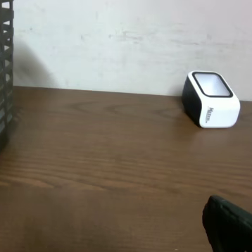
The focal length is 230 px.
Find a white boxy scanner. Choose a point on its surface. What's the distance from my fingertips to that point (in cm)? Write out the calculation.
Where the fingertips would meet: at (91, 207), depth ~ 9.5 cm
White boxy scanner: at (212, 105), depth ~ 45.7 cm
Ahead = object depth - fingertip depth = 45.7 - 9.5 = 36.2 cm
Right of the fingertips ~ 23.9 cm
Down from the fingertips ~ -7.6 cm
Distance = sqrt(ahead**2 + right**2 + down**2) = sqrt(36.2**2 + 23.9**2 + (-7.6)**2) = 44.0 cm
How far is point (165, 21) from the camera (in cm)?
52.5
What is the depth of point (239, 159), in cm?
40.1
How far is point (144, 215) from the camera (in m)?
0.29
